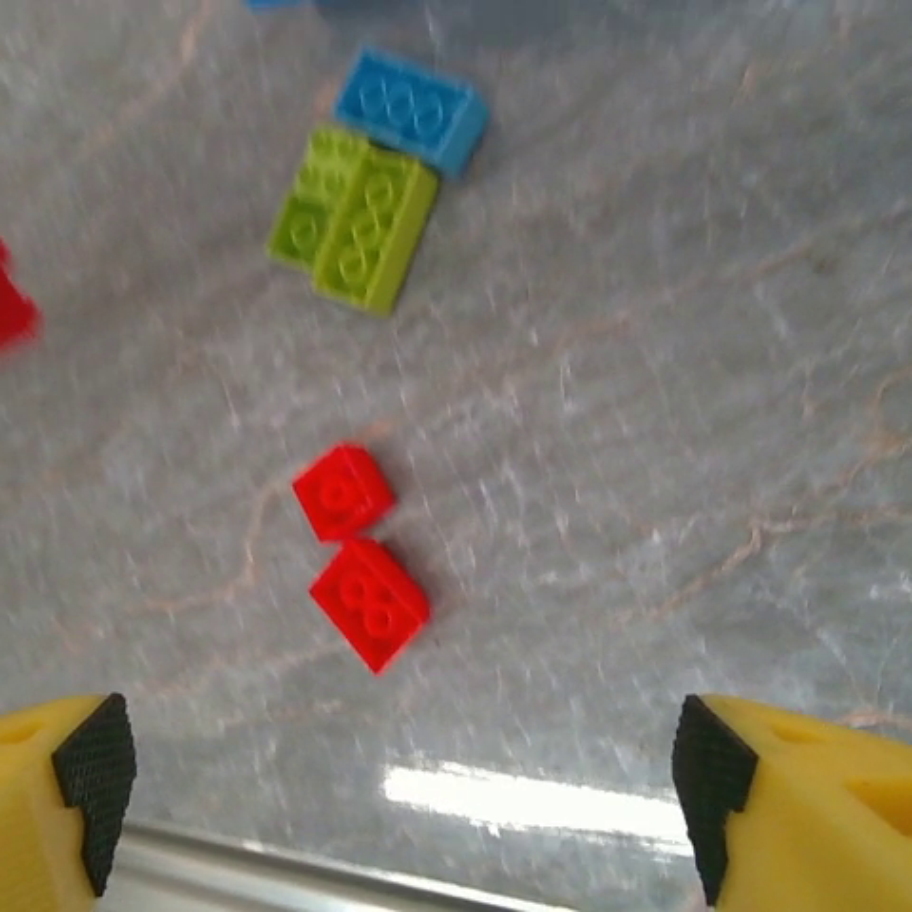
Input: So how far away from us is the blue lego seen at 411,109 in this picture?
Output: Close to 31.1 centimetres.
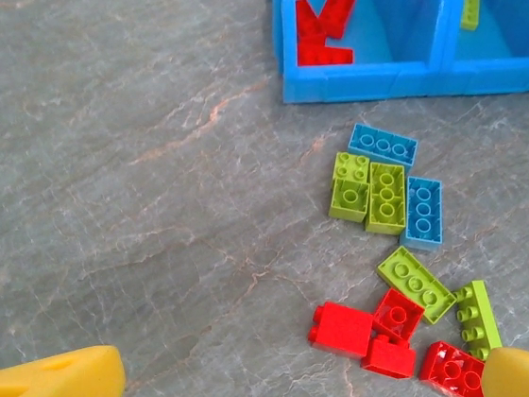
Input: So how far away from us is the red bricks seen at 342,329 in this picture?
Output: Close to 27.4 centimetres.
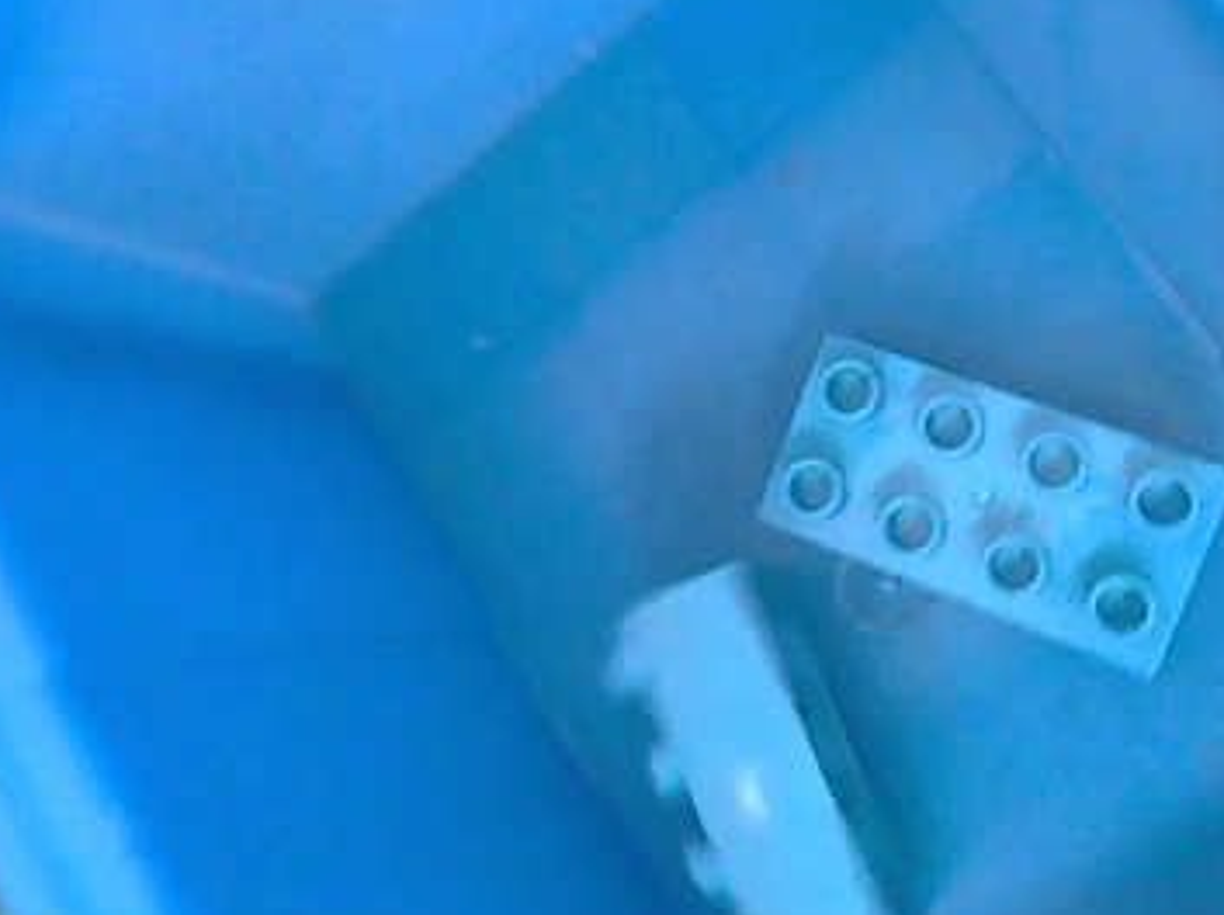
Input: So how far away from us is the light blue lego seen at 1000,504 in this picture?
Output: Close to 20.3 centimetres.
